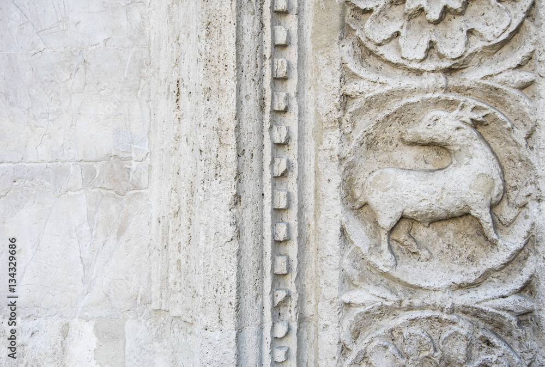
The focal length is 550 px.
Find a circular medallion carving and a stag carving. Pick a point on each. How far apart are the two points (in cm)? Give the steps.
Circular medallion carving: pixel (438, 192), depth ≈ 83.0 cm
Stag carving: pixel (440, 183), depth ≈ 83.2 cm
Difference across the image ≈ 1.4 cm
Depth difference = 83.2 - 83.0 = 0.2 cm
Distance = sqrt(difference across the image^2 + depth difference^2) = sqrt(1.4^2 + 0.2^2) = 1.4 cm
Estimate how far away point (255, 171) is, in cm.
85.0
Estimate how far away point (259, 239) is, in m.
0.85
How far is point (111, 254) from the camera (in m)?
0.94
